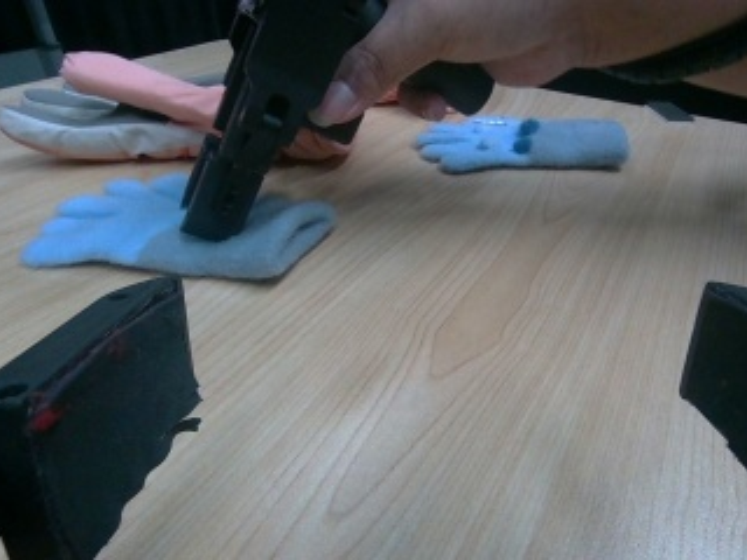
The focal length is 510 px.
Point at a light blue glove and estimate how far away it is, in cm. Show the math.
Location: (486, 143)
Endpoints: (416, 146), (626, 139)
Span in the image = √((626 - 416)² + (146 - 139)²) = 210 px
True span ≈ 13.4 cm
Distance from the camera = focal length × true span / span in the image = 510 × 13.4 / 210 = 32.5 cm
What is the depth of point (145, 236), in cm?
22.5
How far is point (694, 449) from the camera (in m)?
0.154
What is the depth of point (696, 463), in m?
0.150
